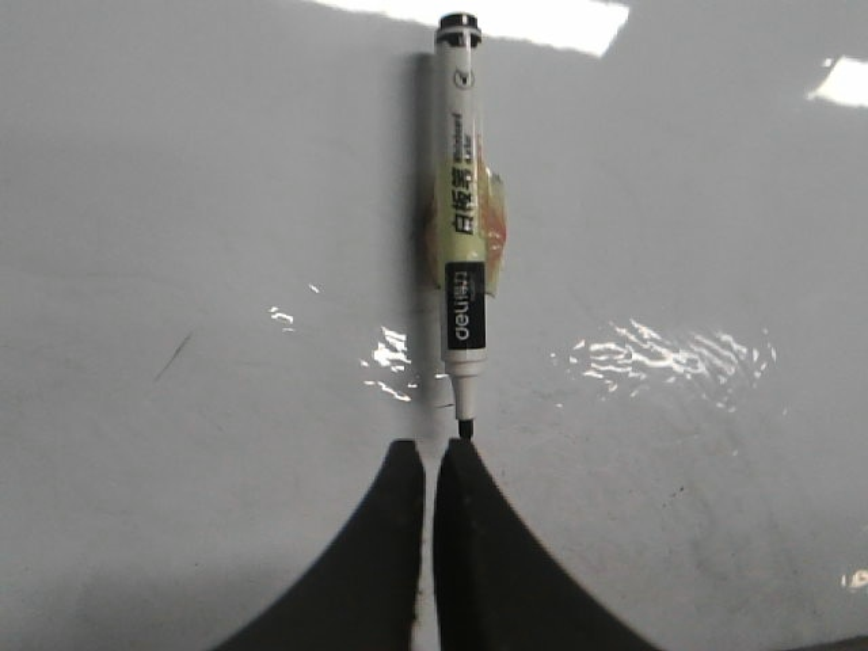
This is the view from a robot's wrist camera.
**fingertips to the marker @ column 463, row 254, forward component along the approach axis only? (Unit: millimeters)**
about 106 millimeters

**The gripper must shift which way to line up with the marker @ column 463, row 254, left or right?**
right

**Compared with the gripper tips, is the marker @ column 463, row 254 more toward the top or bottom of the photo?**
top

